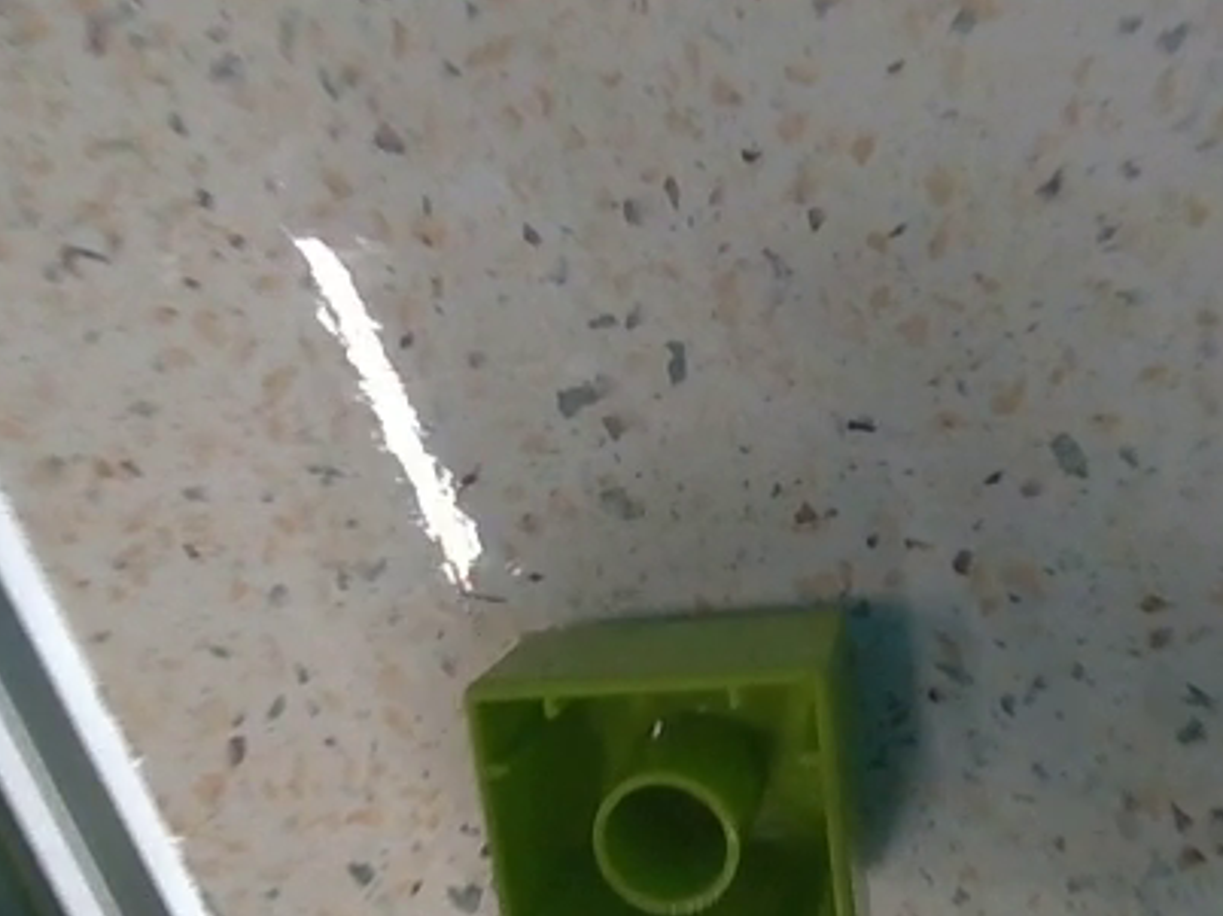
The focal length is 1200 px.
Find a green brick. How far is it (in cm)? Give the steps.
Position in the image: (661, 759)
Edges: (488, 827), (849, 809)
Apparent span = √((849 - 488)² + (827 - 809)²) = 361 px
Real span ≈ 3.2 cm
Distance from the camera = focal length × real span / apparent span = 1200 × 3.2 / 361 = 10.6 cm
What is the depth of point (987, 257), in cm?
10.9
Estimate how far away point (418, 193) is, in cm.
11.9
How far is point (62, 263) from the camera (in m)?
0.130
